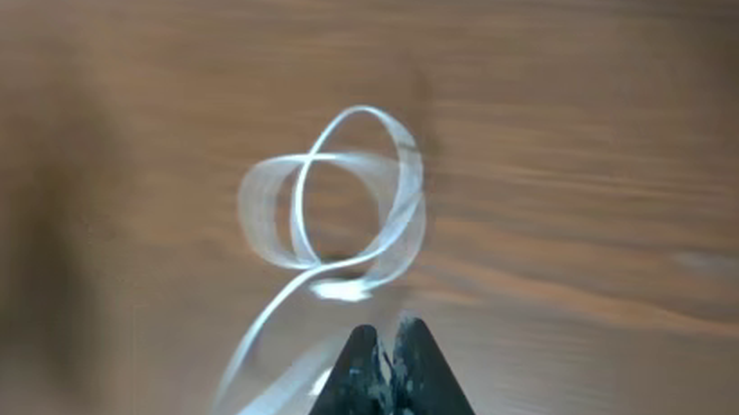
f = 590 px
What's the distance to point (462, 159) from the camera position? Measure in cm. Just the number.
37.8
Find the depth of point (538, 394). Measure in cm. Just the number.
34.9
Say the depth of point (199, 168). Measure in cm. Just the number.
43.1
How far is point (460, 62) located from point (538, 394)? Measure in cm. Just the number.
21.3
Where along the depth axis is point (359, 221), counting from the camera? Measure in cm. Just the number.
39.2
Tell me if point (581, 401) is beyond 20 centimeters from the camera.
Yep.
